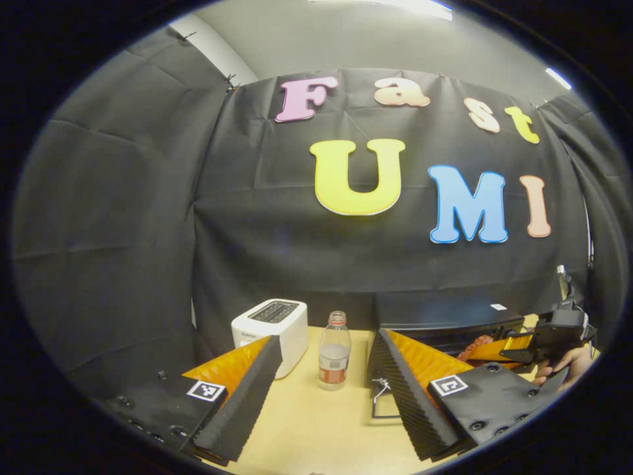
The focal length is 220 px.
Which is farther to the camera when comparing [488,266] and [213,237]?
[213,237]

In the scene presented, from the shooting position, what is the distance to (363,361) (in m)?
0.498

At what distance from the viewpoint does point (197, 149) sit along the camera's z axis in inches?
29.97

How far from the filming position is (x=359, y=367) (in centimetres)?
46.7

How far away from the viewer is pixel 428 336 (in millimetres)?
327

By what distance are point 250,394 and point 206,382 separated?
2.2 cm

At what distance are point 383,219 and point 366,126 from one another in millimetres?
446

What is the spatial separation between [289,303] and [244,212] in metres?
0.433

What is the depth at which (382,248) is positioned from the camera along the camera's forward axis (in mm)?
701

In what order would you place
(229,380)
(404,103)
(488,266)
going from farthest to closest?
(404,103)
(488,266)
(229,380)

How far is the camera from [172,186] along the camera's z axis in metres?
0.660

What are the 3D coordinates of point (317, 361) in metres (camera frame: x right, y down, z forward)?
(0.000, 0.400, 0.507)

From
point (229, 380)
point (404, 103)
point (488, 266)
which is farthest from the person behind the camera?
point (404, 103)

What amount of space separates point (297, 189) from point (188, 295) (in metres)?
0.657

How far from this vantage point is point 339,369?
1.167ft

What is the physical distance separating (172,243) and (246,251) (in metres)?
0.300

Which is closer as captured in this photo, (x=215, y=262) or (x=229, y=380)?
(x=229, y=380)

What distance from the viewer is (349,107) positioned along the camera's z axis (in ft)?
2.494

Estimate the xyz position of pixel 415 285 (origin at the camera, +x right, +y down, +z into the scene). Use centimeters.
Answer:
(35.4, 19.3, 67.6)

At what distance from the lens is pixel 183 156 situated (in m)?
0.697

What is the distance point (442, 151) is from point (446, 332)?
73.2 cm

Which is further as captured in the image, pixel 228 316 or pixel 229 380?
pixel 228 316

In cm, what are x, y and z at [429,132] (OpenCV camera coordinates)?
(45.5, -49.1, 66.8)
